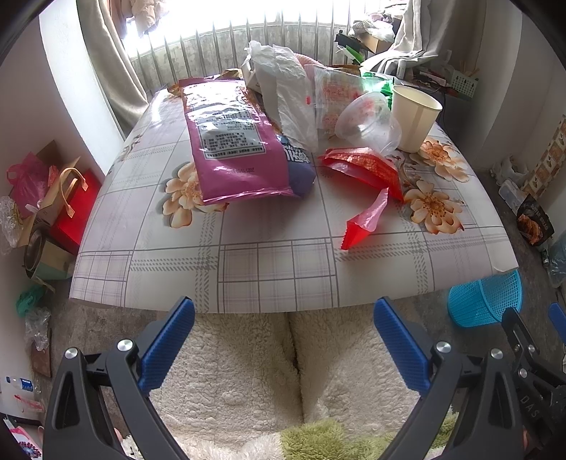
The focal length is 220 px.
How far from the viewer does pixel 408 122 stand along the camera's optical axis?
0.233 meters

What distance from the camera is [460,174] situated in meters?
0.249

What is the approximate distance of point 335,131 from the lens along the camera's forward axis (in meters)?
0.256

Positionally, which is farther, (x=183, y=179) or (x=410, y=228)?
(x=183, y=179)

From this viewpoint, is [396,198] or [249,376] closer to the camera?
[249,376]

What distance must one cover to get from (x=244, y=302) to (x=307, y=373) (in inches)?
3.98

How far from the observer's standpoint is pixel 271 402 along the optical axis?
0.523 ft

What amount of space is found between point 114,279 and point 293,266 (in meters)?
0.184

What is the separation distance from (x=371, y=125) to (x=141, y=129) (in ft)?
1.399

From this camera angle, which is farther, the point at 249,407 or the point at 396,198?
the point at 396,198

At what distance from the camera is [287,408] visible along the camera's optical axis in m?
0.166

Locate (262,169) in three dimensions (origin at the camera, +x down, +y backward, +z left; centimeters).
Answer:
(-5.4, -19.3, 1.8)

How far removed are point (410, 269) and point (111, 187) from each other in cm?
39.8

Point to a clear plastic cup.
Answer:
(368,119)

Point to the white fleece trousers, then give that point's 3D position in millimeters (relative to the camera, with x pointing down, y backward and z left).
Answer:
[245, 375], at (134, -172, 34)

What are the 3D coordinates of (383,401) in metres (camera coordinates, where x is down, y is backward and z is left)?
(0.152, -0.139, -0.091)

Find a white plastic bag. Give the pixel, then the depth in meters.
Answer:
(289, 94), 0.229 meters

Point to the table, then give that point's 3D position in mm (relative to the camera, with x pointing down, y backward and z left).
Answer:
(281,271), at (34, -183, 1)

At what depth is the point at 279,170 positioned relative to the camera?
0.198 m

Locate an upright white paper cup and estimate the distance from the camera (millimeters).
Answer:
(415,116), 220 millimeters

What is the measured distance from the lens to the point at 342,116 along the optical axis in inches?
9.11

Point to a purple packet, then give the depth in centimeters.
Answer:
(299,166), 21.0 centimeters

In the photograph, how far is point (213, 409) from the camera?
14.4 centimetres
